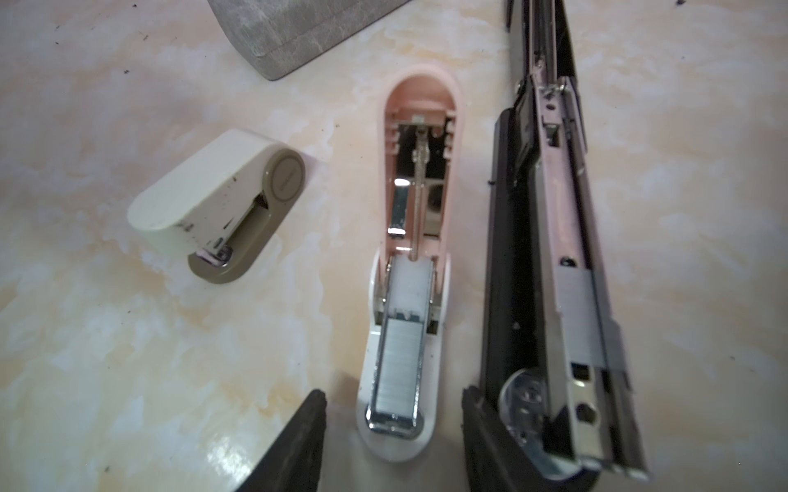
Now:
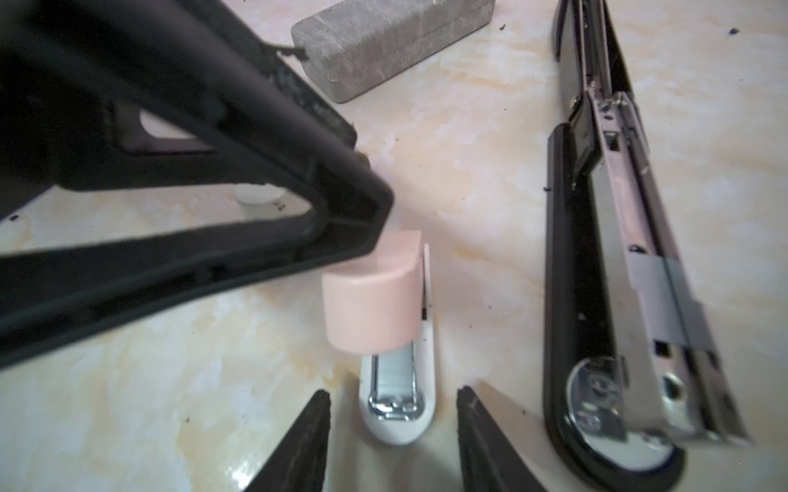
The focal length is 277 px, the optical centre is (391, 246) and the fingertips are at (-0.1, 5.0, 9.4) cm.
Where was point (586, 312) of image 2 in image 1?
[521, 321]
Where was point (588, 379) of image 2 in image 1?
[520, 389]
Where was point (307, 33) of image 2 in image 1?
out of view
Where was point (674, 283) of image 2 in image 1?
[598, 299]
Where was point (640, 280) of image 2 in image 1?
[567, 297]
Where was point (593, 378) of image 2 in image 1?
[524, 389]
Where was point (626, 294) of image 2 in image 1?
[552, 313]
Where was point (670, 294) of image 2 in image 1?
[594, 310]
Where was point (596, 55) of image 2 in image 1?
[543, 31]
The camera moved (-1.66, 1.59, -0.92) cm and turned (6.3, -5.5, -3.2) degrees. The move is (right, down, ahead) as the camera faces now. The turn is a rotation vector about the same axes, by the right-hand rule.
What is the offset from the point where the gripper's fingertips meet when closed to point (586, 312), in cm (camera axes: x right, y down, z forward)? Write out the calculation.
Match in image 1: (521, 321)
Lens distortion: small
With the camera's turn undone = (521, 321) rotated by (-6.3, 5.5, 3.2) degrees = (555, 369)
Disparity in y = 369 - 312 = 57 px
Pixels from centre = 369 - 246 = 123 px
Depth = (focal length * move down - pixels from centre * move ahead) / disparity = (277 * 1.59 - 123 * (-0.92)) / 57 = (440.43 - (-113.16)) / 57 = 553.59 / 57 = 9.7 cm
Right of the camera = (x - centre x) * depth / focal length = (586 - 391) * 9.7 / 277 = 6.8 cm
Down from the camera = (y - centre y) * depth / focal length = (312 - 246) * 9.7 / 277 = 2.3 cm
From the fingertips = (right, down, depth) - fingertips = (6.8, 2.3, 9.7) - (-0.1, 5.0, 9.4) = (6.9, -2.7, 0.3) cm
Is that point where the fingertips would close? no
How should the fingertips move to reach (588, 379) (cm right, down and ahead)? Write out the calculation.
Match in image 1: (520, 389)
Lens distortion: small
With the camera's turn undone = (520, 389) rotated by (-6.3, 5.5, 3.2) degrees = (554, 448)
Disparity in y = 448 - 379 = 69 px
Pixels from centre = 448 - 246 = 202 px
Depth = (focal length * move down - pixels from centre * move ahead) / disparity = (277 * 1.59 - 202 * (-0.92)) / 69 = (440.43 - (-185.84)) / 69 = 626.27 / 69 = 9.1 cm
Right of the camera ≈ 6.5 cm
Down from the camera ≈ 4.1 cm
From the fingertips = (right, down, depth) - fingertips = (6.5, 4.1, 9.1) - (-0.1, 5.0, 9.4) = (6.6, -0.9, -0.3) cm
Is that point where the fingertips would close? no
